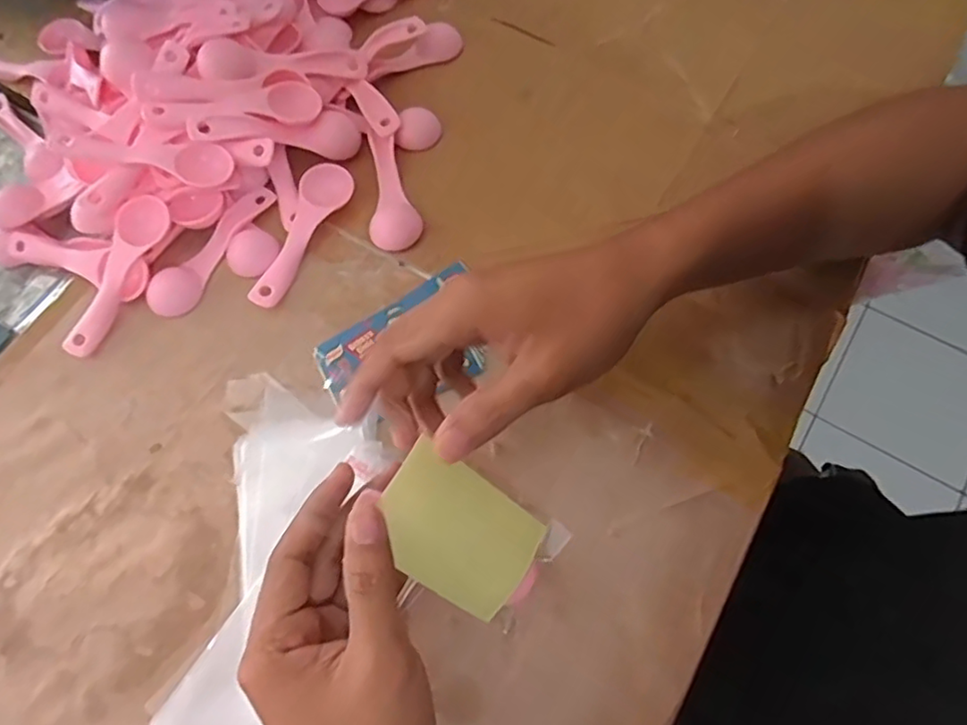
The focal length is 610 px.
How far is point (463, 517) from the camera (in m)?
0.305
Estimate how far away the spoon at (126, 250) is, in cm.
39.6
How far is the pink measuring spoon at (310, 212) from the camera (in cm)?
41.3
